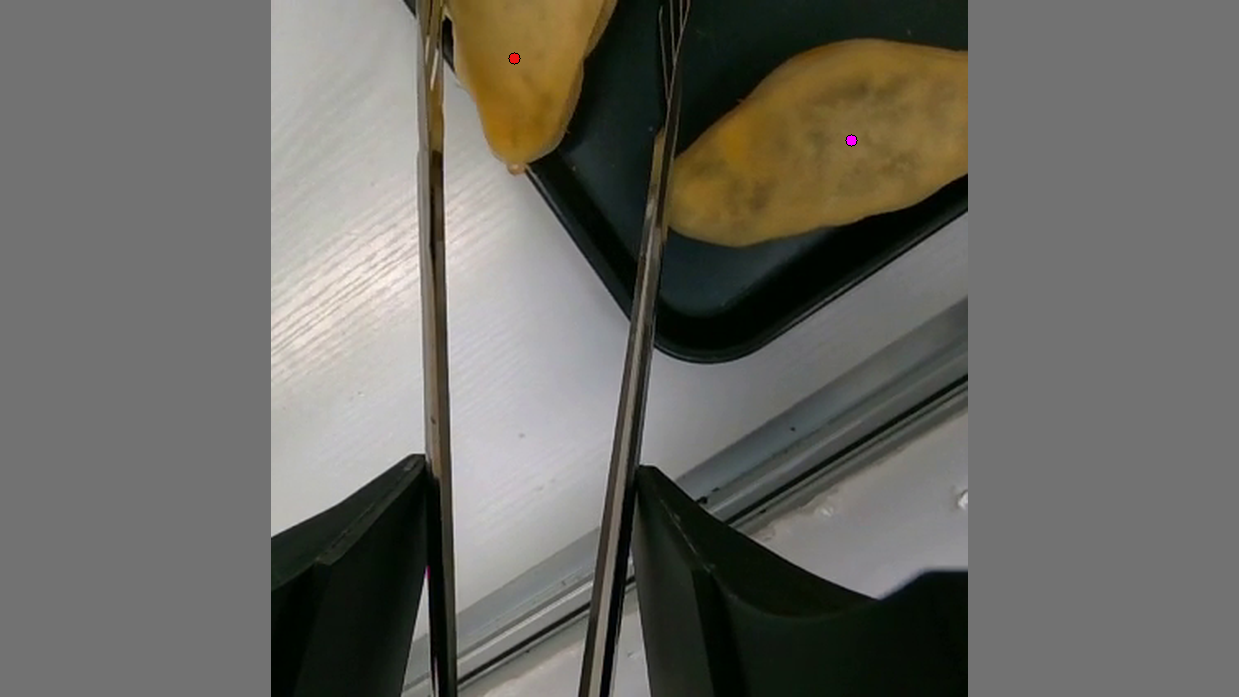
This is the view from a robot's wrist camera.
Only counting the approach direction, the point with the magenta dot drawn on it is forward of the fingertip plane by 5 inches.
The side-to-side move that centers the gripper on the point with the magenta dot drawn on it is 4 inches to the right.
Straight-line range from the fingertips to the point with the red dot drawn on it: 5 inches.
